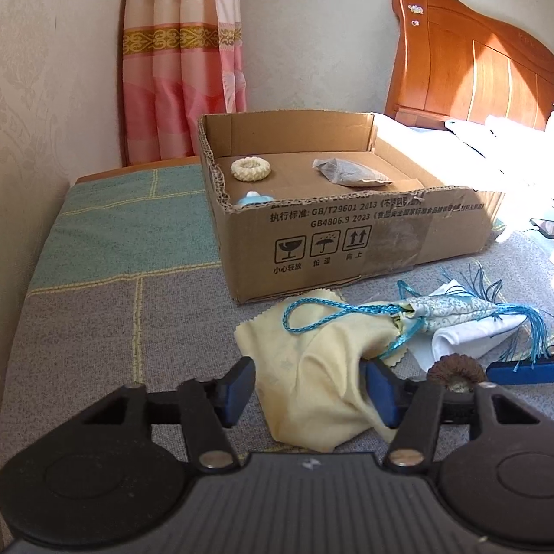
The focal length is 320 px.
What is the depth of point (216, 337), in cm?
19.9
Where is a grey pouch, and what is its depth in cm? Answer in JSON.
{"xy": [340, 171], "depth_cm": 31.3}
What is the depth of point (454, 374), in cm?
16.3
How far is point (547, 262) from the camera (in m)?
0.303
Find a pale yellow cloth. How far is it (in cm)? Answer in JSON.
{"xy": [313, 402], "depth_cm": 15.3}
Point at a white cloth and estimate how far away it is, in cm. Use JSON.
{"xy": [470, 337], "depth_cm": 17.2}
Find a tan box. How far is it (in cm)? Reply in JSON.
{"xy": [323, 234], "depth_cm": 20.1}
